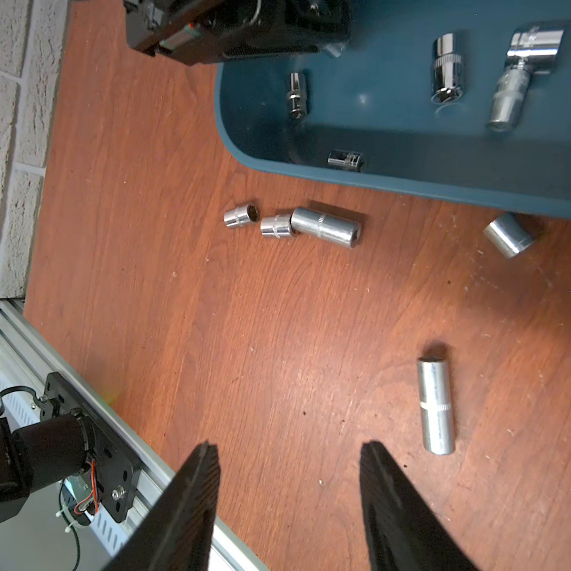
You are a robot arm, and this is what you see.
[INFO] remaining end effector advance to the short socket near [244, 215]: 0.18 m
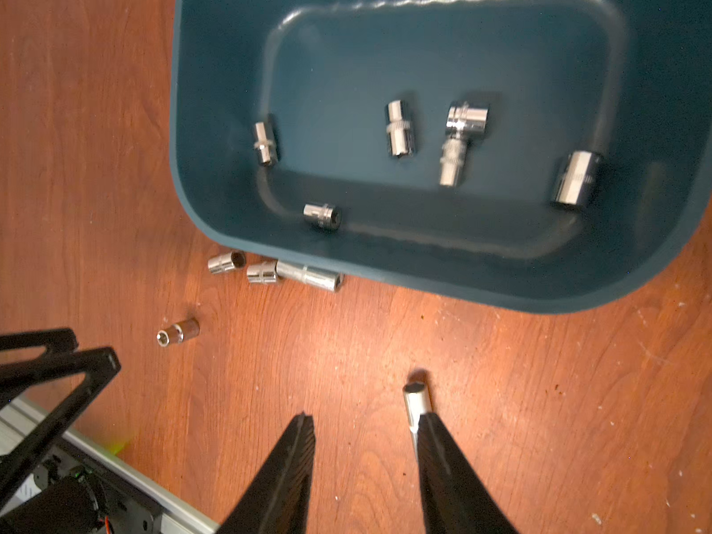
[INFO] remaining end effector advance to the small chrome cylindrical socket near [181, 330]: 0.14 m
